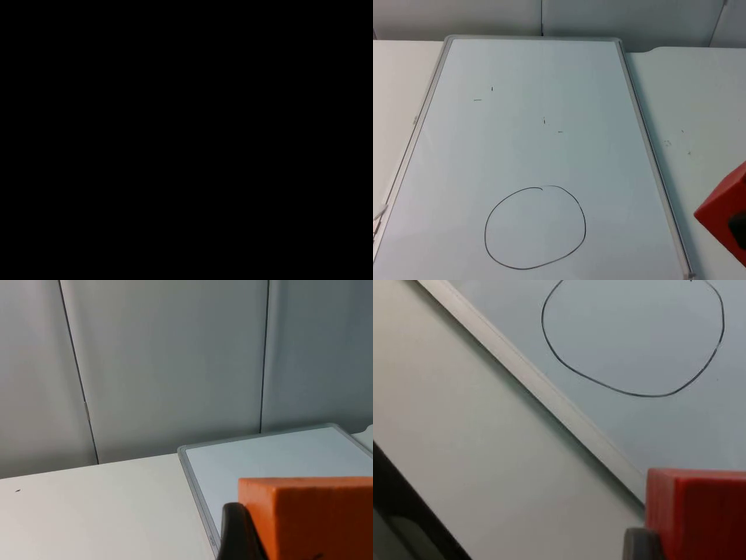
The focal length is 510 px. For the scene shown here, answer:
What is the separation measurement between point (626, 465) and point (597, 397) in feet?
0.19

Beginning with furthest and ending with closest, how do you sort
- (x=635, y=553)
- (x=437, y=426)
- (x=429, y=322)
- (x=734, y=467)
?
1. (x=429, y=322)
2. (x=437, y=426)
3. (x=734, y=467)
4. (x=635, y=553)

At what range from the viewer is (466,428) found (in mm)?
380

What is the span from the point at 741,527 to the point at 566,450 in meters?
0.26

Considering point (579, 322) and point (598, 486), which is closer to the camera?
point (598, 486)

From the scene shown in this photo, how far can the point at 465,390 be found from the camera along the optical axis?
1.282ft

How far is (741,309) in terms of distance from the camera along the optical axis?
39.1 centimetres

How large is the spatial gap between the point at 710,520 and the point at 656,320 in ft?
0.99

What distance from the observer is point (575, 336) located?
0.39 meters

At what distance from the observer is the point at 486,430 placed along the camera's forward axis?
0.38m

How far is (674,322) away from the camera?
0.39 m

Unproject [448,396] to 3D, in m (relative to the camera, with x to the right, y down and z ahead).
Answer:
(-0.084, -0.018, 0.390)

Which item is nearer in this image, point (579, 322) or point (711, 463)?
point (711, 463)

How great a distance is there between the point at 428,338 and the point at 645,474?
7.94 inches

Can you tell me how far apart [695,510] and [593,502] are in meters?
0.25

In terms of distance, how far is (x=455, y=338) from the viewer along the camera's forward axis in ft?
1.34

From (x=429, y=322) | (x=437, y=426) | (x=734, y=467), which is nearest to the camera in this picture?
(x=734, y=467)

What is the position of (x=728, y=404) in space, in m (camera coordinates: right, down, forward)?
(0.122, -0.011, 0.366)

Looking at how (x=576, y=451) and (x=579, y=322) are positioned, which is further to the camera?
(x=579, y=322)

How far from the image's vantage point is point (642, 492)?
34.8 cm

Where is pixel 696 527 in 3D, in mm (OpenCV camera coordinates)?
(30, 24, 110)

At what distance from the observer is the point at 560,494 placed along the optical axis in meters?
0.36

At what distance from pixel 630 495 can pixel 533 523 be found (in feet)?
0.23
